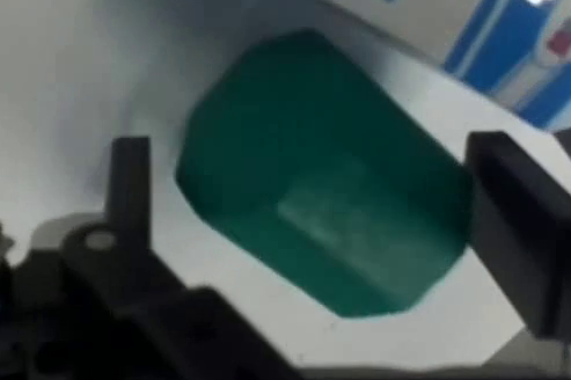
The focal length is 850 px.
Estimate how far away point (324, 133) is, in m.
0.147
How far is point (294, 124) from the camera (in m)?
0.149
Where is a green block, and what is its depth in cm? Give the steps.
Position in the image: (322, 177)
Edges: (214, 82), (435, 284)
Apparent size = √((435 − 214)² + (284 − 82)²) = 299 px
Real size ≈ 5.5 cm
Depth = focal length × real size / apparent size = 850 × 5.5 / 299 = 15.6 cm
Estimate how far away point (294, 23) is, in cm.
16.7
